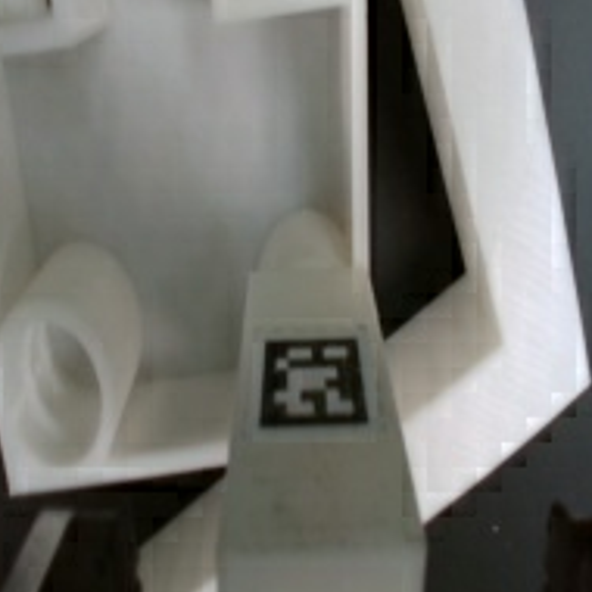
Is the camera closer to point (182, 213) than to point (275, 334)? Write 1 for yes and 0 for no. 0
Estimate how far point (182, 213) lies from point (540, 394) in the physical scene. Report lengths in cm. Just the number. 10.7
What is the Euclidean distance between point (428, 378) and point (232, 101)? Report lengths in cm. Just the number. 7.3
